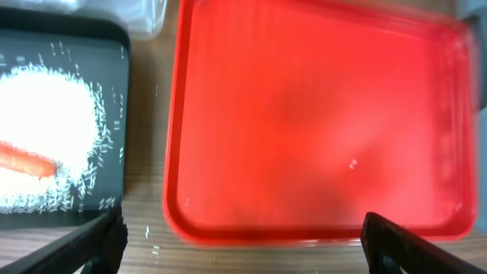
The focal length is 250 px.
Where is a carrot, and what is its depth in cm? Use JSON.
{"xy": [19, 160], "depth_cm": 20.8}
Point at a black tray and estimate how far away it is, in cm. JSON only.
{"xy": [93, 37], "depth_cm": 24.4}
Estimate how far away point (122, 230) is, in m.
0.10
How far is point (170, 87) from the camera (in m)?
0.26
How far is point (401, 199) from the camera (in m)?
0.32
